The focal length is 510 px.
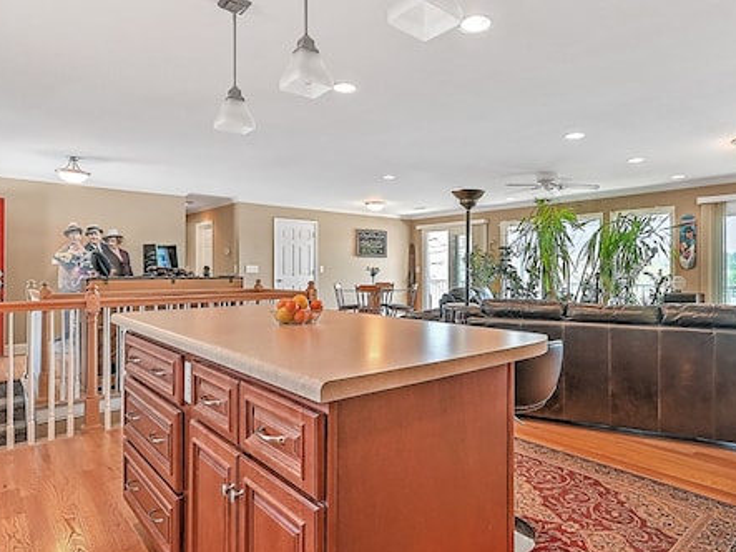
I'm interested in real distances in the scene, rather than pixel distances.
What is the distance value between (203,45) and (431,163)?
3.32m

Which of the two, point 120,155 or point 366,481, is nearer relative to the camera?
point 366,481

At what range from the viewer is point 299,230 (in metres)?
9.69

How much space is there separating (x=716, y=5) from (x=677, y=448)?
251cm

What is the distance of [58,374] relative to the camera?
4479 millimetres

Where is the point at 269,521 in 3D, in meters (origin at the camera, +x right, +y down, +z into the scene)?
(-0.23, 0.58, 1.22)

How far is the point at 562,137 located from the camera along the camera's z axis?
453 centimetres

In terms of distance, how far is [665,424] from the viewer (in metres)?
3.18

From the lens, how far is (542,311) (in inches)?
144

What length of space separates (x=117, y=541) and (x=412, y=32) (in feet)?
7.66

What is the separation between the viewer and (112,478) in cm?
289

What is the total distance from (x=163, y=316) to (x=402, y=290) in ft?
25.9

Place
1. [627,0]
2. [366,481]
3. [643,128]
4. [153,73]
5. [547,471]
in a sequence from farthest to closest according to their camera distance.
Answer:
[643,128]
[153,73]
[547,471]
[627,0]
[366,481]

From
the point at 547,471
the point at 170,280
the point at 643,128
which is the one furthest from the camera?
the point at 170,280

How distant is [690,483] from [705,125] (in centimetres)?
302

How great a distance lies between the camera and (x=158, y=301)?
3.89 meters

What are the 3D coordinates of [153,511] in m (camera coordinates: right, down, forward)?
(-0.79, 0.87, 1.97)

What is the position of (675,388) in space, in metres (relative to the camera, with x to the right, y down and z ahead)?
(2.01, 0.73, 3.13)

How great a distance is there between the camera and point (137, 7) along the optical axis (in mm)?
2471

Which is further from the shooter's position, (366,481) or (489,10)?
(489,10)

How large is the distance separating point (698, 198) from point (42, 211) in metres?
8.85

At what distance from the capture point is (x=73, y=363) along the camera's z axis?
3661mm

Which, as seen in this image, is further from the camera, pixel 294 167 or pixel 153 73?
pixel 294 167
